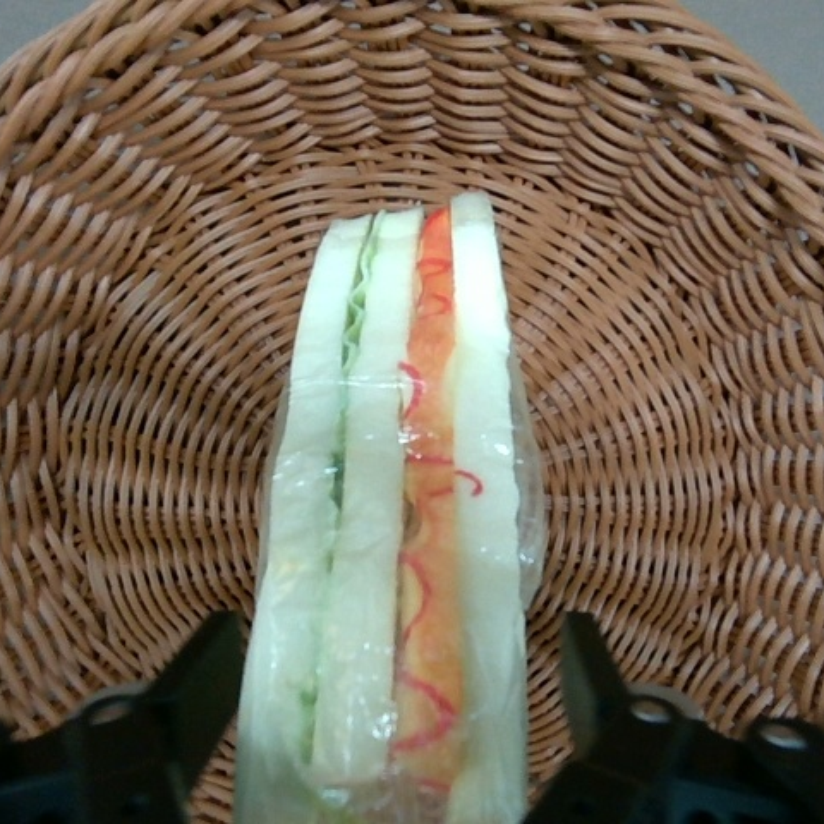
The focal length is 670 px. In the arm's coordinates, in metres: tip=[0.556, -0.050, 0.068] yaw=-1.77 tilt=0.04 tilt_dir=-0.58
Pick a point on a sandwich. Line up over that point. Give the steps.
Sandwich: pixel (392, 569)
Spot straight below the gripper: (406, 634)
Error right in the image ≈ 0.001 m
Error up in the image ≈ 0.031 m
Image right, in the arm's axes = (cos(yaw), sin(yaw)) = (cos(-1.77), sin(-1.77)) = (-0.198, -0.980)
Image up, in the arm's axes = (-sin(yaw), cos(yaw)) = (0.980, -0.198)
Move = error right × image right + error up × image up = 0.001 × (-0.198, -0.980) + 0.031 × (0.980, -0.198) = (0.030, -0.007) m
New position = tip + move = (0.556, -0.050) + (0.030, -0.007) = (0.586, -0.057) m
Length of the move = √(0.030² + (-0.007)²) = 0.031 m
Already lined up (within 0.02 m)? 0.031 ≥ 0.02, so no
